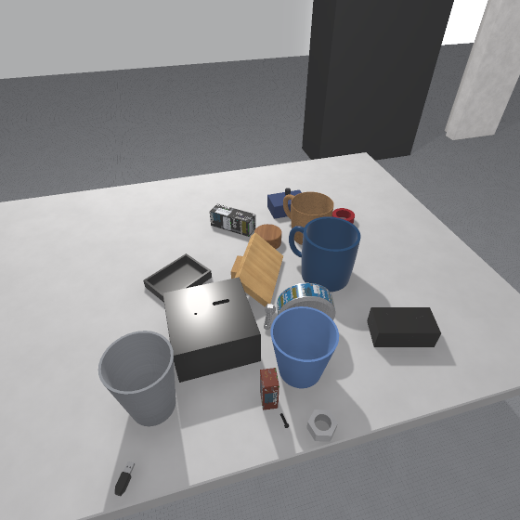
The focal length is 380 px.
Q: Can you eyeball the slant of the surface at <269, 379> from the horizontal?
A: 0°
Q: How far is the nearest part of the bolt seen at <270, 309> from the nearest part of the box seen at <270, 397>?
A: 4 inches
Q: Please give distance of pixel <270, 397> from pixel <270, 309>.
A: 6 inches
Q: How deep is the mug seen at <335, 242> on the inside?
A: 4 inches
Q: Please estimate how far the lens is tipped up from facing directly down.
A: 48°
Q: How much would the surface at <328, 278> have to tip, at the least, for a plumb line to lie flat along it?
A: 3°
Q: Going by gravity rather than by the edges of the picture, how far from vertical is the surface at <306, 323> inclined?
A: 9°
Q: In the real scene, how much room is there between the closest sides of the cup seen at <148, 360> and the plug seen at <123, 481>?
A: 2 inches
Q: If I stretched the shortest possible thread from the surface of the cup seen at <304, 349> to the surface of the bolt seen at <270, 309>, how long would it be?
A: 2 inches
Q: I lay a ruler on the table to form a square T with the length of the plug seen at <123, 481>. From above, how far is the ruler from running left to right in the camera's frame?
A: 13°
